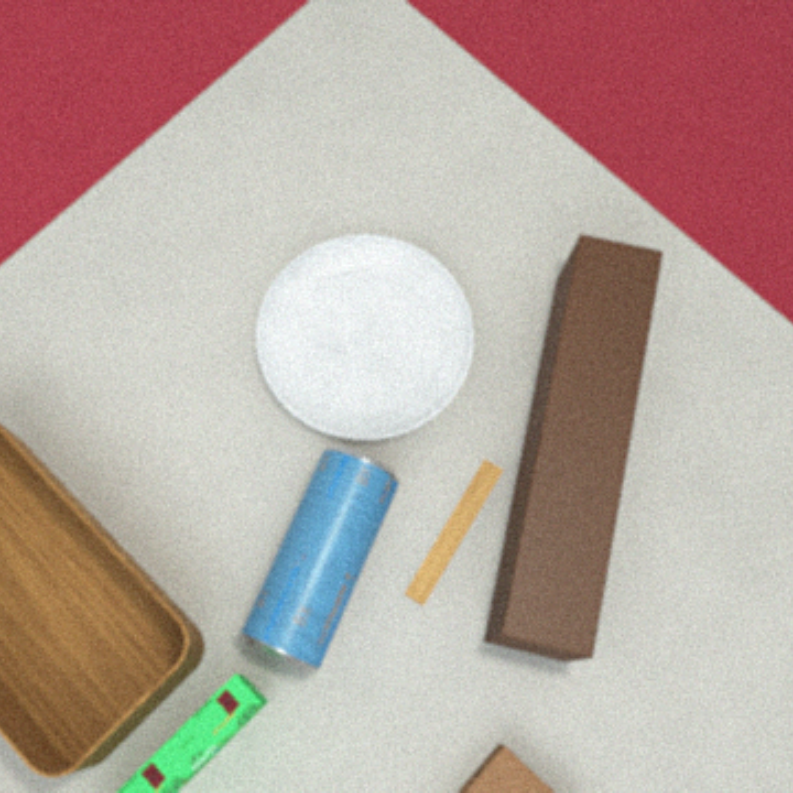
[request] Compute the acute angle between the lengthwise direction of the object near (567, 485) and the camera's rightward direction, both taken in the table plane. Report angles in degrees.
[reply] 77°
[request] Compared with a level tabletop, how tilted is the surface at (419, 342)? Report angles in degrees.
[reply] 0°
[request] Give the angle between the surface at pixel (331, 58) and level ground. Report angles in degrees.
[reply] 0°
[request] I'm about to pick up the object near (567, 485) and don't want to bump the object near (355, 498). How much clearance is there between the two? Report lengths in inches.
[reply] 3 inches
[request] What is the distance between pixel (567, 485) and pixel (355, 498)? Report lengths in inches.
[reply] 5 inches
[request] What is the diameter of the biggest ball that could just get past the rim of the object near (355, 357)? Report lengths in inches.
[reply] 6 inches
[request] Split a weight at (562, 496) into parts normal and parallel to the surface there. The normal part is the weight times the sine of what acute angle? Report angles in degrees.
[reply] 90°
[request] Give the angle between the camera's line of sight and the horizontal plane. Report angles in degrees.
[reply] 74°
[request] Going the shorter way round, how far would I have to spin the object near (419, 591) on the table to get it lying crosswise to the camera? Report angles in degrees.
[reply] 59°
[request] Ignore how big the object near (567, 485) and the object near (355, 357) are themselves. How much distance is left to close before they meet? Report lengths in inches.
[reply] 2 inches
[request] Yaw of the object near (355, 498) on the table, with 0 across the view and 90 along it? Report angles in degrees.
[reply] 67°
